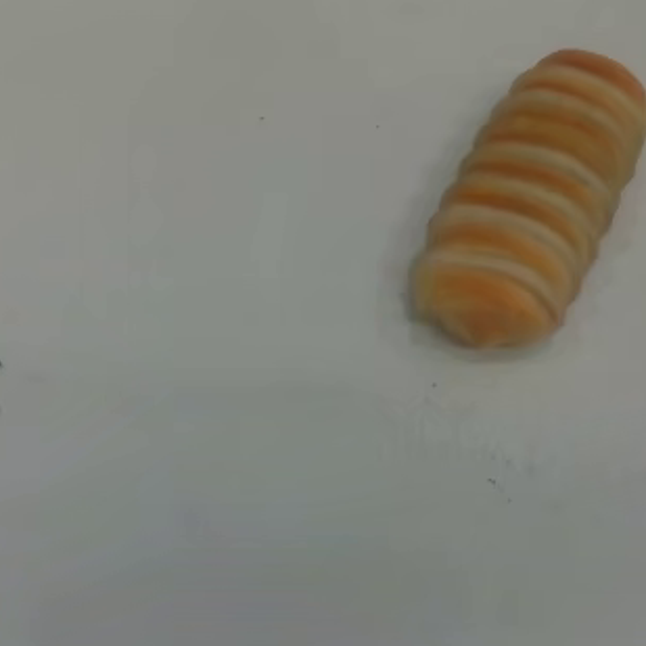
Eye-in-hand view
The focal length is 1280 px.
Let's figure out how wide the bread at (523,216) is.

approx. 6.3 centimeters

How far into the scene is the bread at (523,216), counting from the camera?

approx. 49.8 centimeters

